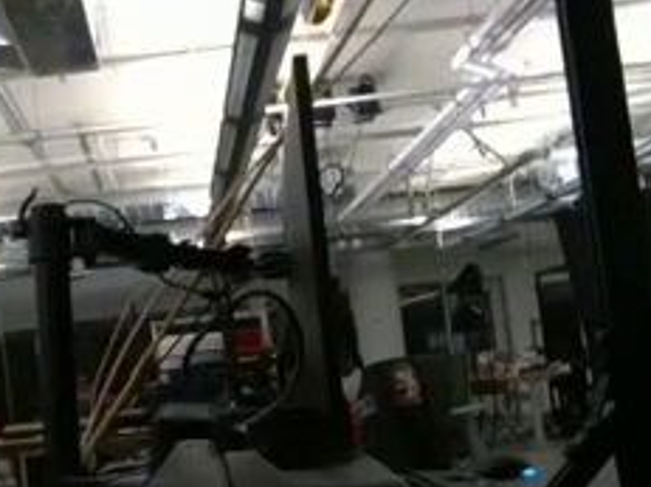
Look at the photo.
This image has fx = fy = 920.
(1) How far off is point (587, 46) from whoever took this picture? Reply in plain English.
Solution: Looks like 2.3ft.
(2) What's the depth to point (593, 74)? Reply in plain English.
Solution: The depth is 2.3ft.
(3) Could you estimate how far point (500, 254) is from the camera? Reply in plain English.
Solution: Its depth is about 15.5ft.
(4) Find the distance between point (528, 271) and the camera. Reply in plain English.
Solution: About 15.4ft.
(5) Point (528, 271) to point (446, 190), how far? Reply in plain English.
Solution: Straight line: 1.8ft.
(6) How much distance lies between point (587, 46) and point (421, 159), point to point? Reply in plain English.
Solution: Roughly 13.3ft.
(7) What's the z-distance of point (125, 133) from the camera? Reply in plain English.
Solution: Approximately 15.3ft.
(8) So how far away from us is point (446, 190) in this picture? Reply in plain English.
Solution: Maybe 15.7ft.
